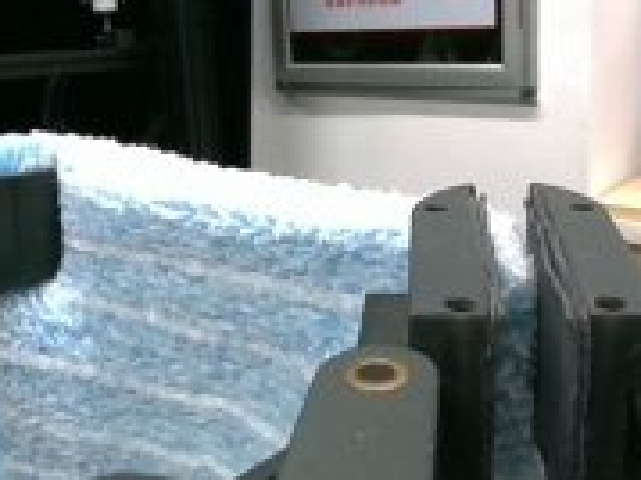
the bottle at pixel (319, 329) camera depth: not in view
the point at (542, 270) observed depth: 92 mm
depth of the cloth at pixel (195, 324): 153 mm
